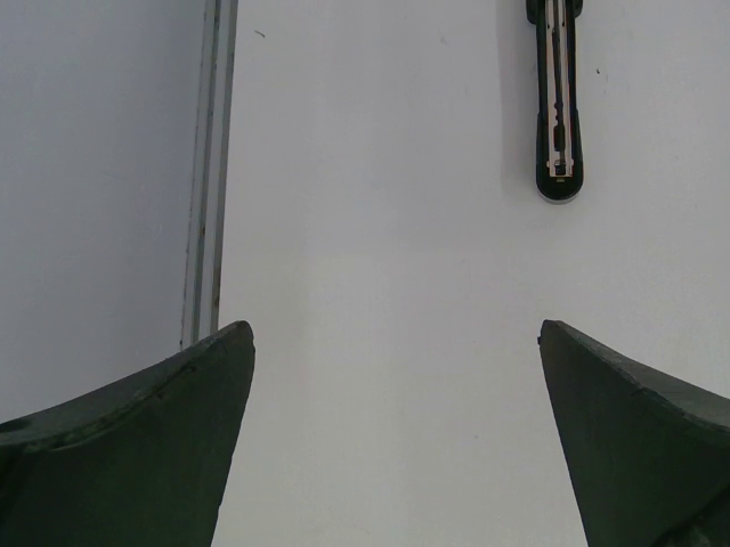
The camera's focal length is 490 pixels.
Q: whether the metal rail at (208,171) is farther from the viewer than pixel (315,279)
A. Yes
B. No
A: A
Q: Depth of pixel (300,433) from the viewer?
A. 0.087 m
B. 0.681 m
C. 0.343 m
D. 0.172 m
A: C
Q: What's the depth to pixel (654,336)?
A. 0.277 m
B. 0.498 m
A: A
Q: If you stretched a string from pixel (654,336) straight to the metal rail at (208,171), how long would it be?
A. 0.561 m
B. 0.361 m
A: B
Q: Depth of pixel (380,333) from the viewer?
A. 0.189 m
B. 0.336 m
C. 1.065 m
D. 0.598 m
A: B
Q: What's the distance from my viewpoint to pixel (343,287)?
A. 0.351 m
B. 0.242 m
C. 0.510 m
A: A
